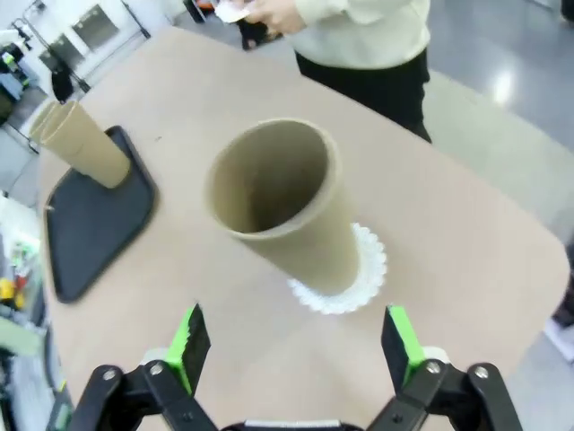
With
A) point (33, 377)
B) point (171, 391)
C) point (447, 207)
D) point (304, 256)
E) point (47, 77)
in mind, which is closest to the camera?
point (171, 391)

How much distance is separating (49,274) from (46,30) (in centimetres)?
389.0

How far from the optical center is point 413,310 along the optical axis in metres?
0.274

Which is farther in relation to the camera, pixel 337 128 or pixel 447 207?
pixel 337 128

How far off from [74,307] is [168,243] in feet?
0.686

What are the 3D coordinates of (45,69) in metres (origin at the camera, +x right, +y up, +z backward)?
(-2.908, 1.883, -2.778)

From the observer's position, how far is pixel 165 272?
1.282 ft

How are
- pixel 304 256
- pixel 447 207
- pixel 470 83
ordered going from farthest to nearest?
pixel 470 83, pixel 447 207, pixel 304 256

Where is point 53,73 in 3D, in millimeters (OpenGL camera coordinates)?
(-2747, 1798, -2787)

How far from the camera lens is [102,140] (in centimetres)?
45.5

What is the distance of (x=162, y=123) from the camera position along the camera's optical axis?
551mm

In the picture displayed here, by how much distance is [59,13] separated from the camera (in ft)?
8.098

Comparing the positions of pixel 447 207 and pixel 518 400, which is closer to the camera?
pixel 447 207

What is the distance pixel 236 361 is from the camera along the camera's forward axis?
0.310 meters

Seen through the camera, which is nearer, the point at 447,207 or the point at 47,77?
the point at 447,207

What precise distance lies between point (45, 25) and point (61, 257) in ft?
12.738

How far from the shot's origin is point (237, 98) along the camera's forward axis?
50.3 cm

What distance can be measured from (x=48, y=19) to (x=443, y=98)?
406.1 cm

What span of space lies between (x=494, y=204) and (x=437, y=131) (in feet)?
4.194

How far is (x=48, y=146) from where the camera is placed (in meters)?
0.394

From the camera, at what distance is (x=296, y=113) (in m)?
0.438

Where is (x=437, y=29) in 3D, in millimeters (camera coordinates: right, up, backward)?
(987, 1315, -1728)
